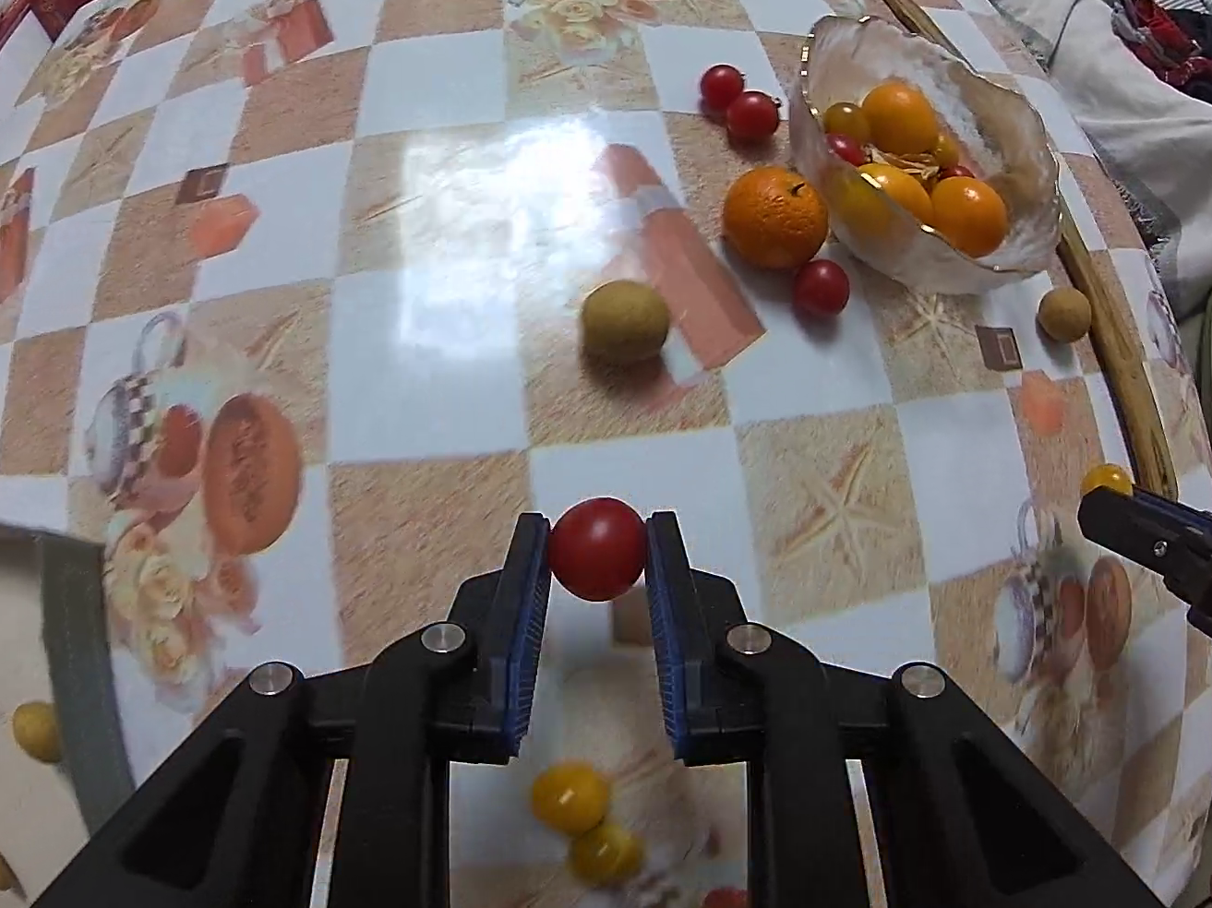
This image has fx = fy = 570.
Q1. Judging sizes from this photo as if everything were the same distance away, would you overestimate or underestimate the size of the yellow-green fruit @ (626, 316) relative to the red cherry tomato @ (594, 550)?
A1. Underestimate.

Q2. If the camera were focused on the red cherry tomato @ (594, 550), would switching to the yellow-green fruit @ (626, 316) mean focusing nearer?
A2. No.

